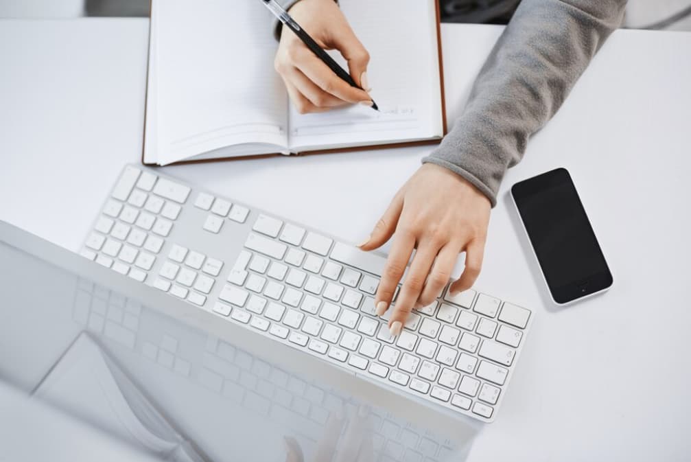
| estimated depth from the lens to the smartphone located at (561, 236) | 820 millimetres |
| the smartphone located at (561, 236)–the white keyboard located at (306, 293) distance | 250 millimetres |
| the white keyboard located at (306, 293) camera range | 816 millimetres |
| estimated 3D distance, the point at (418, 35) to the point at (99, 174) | 359 millimetres |
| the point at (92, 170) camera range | 893 millimetres |
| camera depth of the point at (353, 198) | 862 millimetres |
